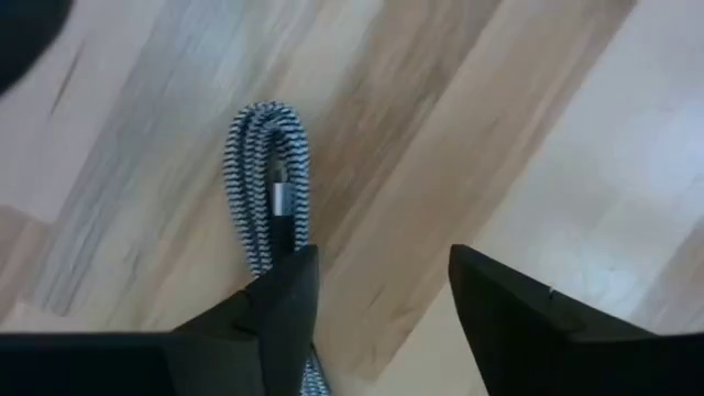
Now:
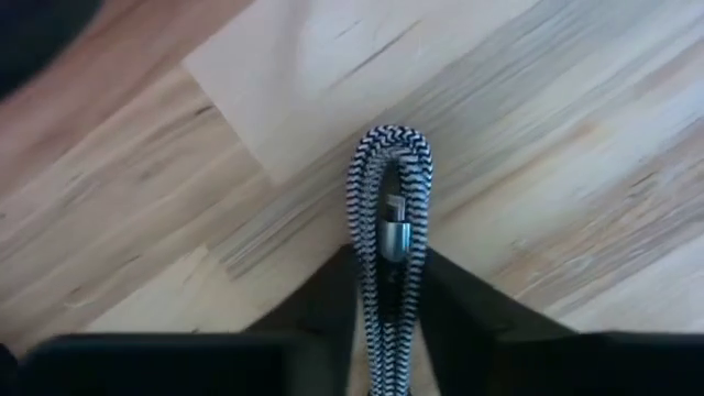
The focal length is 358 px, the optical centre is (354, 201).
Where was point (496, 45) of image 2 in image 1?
[162, 28]
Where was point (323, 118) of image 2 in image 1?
[57, 147]
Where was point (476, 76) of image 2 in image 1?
[161, 60]
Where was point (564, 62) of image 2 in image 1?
[226, 17]
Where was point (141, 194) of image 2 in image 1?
out of view
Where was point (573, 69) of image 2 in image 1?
[237, 20]
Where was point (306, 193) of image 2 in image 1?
[81, 212]
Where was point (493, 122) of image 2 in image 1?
[197, 91]
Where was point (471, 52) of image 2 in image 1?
[145, 42]
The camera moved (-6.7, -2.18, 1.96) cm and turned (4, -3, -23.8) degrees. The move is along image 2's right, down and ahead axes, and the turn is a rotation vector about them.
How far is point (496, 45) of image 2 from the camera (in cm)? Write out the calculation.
Same point in image 1: (162, 28)
Lens distortion: small
Corrected for the turn = (162, 28) rotated by (-4, 3, 23.8) degrees = (267, 6)
Shift in x = 267 - 496 = -229 px
Pixels from centre = 267 - 354 = -87 px
Depth = (focal length * move right - pixels from centre * move ahead) / shift = (358 * (-6.7) - (-87) * 1.96) / (-229) = (-2398.6 - (-170.52)) / (-229) = -2228.08 / (-229) = 9.7 cm
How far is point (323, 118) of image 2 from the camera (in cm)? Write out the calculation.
Same point in image 1: (57, 147)
Lens distortion: small
Corrected for the turn = (57, 147) rotated by (-4, 3, 23.8) degrees = (131, 68)
Shift in x = 131 - 323 = -192 px
Pixels from centre = 131 - 354 = -223 px
Depth = (focal length * move right - pixels from centre * move ahead) / shift = (358 * (-6.7) - (-223) * 1.96) / (-192) = (-2398.6 - (-437.08)) / (-192) = -1961.52 / (-192) = 10.2 cm
